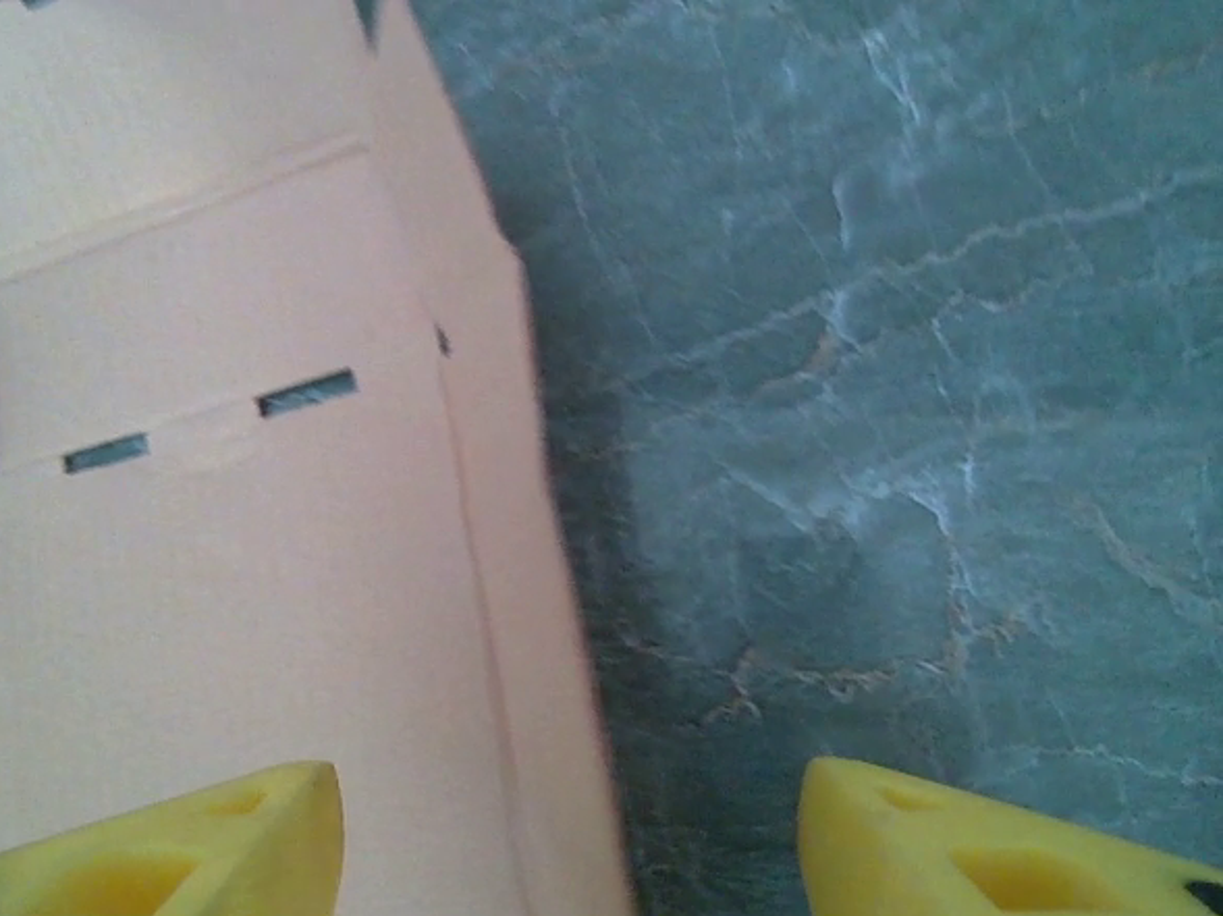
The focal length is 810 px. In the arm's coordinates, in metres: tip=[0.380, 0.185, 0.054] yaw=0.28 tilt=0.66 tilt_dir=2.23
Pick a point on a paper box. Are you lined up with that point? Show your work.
Paper box: pixel (206, 603)
Where the gripper would land, going straight down: (630, 751)
Offset right in the image ≈ -0.079 m
Offset up in the image ≈ 0.024 m
Image right, in the arm's axes = (cos(yaw), sin(yaw)) = (cos(0.28), sin(0.28)) = (0.961, 0.276)
Image up, in the arm's axes = (-sin(yaw), cos(yaw)) = (-0.276, 0.961)
Move = offset right · image right + offset up · image up = -0.079 · (0.961, 0.276) + 0.024 · (-0.276, 0.961) = (-0.083, 0.001) m
Target = tip + move = (0.380, 0.185) + (-0.083, 0.001) = (0.297, 0.186) m
Length of the move = √((-0.083)² + 0.001²) = 0.083 m
Lined up (within 0.02 m)? 0.083 ≥ 0.02, so no
